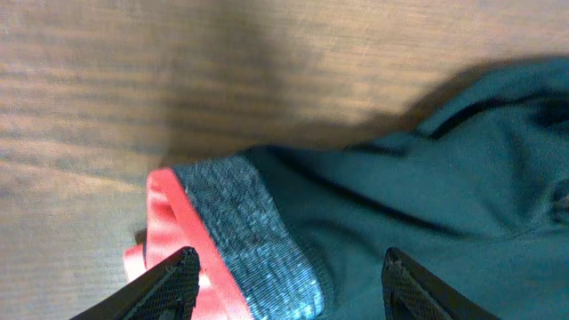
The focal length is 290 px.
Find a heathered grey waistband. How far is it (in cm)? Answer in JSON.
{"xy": [263, 257], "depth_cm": 13.3}
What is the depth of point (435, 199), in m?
0.193
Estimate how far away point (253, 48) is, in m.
0.183
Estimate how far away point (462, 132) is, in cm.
20.0
